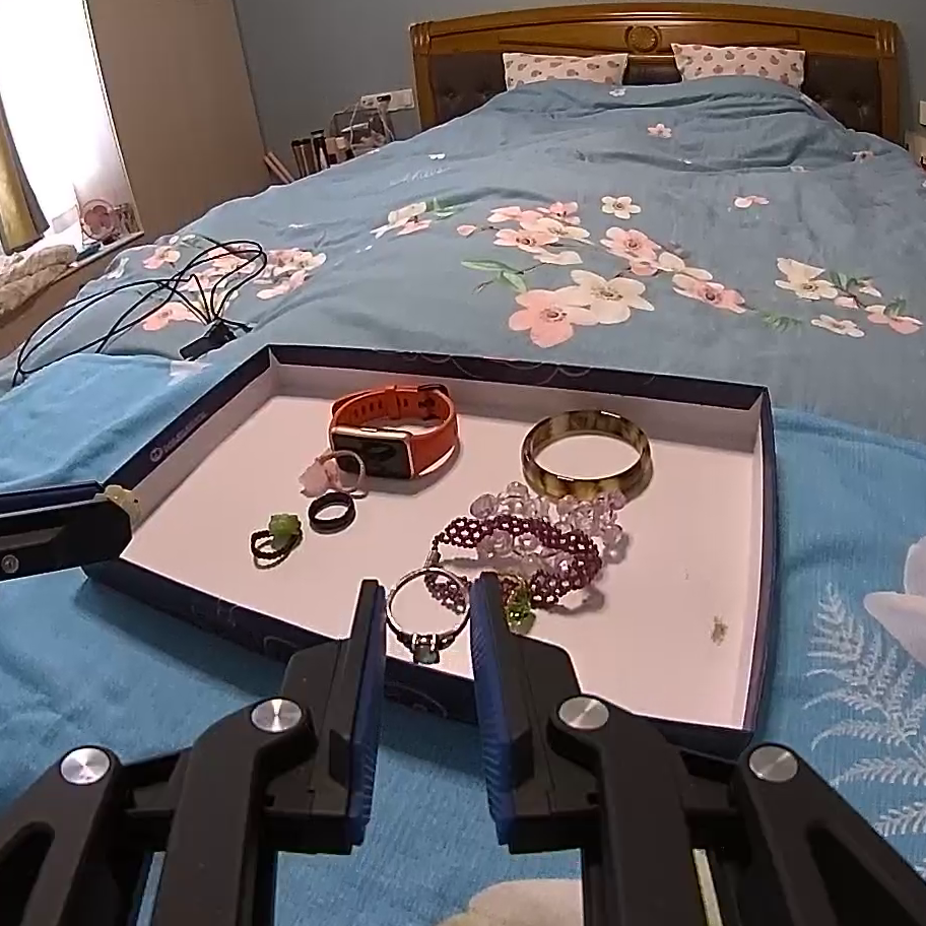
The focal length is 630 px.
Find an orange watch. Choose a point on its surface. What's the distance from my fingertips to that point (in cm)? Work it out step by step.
Where the fingertips would meet: at (429, 617), depth ≈ 12.9 cm
Orange watch: at (400, 454), depth ≈ 29.5 cm
Forward = object depth - fingertip depth = 29.5 - 12.9 = 16.6 cm
Right of the fingertips ≈ -1.2 cm
Down from the fingertips ≈ -3.2 cm
Total distance = sqrt(forward^2 + right^2 + down^2) = sqrt(16.6^2 + (-1.2)^2 + (-3.2)^2) = 16.9 cm
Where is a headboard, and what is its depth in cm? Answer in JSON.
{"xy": [852, 69], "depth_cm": 137.1}
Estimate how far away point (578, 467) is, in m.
0.291
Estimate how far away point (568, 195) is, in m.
0.865
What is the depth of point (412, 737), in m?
0.192
